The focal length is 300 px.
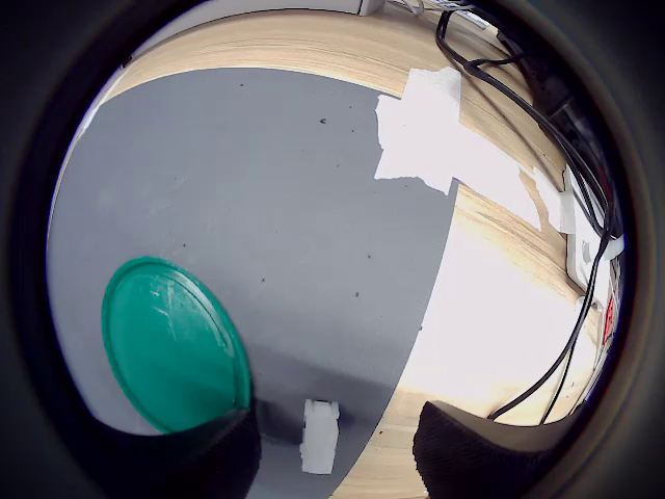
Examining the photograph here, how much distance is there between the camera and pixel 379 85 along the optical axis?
112 millimetres

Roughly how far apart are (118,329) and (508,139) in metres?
0.220

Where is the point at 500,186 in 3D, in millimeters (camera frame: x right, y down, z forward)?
(76, -33, 110)

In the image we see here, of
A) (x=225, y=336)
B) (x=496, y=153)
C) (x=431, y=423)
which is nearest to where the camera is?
(x=431, y=423)

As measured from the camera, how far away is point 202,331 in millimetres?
92

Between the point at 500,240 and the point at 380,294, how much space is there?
0.194 feet

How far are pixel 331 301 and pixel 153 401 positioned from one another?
10.0cm

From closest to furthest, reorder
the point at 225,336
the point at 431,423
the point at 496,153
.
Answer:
the point at 431,423 < the point at 225,336 < the point at 496,153

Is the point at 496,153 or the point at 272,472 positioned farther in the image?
the point at 496,153

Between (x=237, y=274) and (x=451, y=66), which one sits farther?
(x=451, y=66)

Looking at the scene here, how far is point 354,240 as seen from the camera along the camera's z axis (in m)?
0.103

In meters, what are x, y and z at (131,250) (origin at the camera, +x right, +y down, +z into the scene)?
(-0.092, -0.003, 0.097)

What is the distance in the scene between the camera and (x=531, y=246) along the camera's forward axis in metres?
0.108

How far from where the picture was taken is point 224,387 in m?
0.090

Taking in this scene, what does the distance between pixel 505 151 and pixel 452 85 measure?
46 mm

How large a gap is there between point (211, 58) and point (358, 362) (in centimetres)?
18.2

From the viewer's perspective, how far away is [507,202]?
0.109 m

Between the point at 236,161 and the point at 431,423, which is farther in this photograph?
the point at 236,161

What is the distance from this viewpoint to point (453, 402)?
0.098 metres

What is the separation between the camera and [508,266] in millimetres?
106

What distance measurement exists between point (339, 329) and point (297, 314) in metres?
0.015

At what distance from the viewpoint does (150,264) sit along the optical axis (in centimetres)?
9.2

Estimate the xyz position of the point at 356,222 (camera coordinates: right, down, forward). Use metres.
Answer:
(0.007, -0.012, 0.103)
